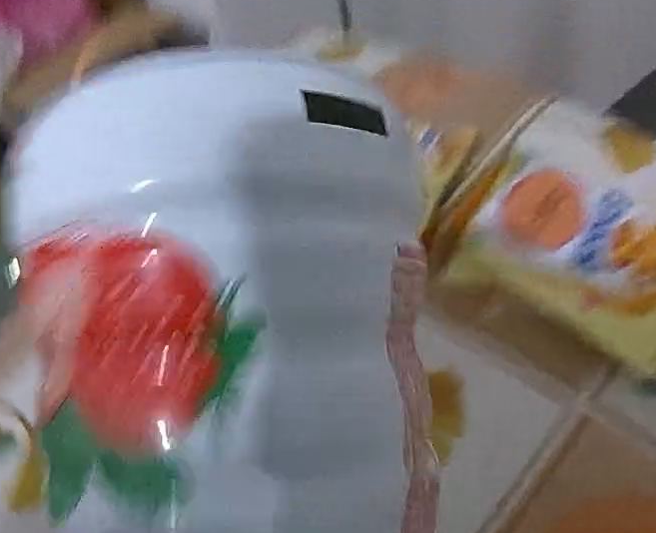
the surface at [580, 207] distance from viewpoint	9.2 inches
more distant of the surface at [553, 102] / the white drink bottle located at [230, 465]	The surface at [553, 102]
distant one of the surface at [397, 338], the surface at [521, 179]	The surface at [521, 179]
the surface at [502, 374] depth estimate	8.1 inches
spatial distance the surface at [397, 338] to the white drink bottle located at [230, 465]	1.3 inches
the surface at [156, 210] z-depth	3.2 inches
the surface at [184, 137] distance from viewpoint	3.3 inches
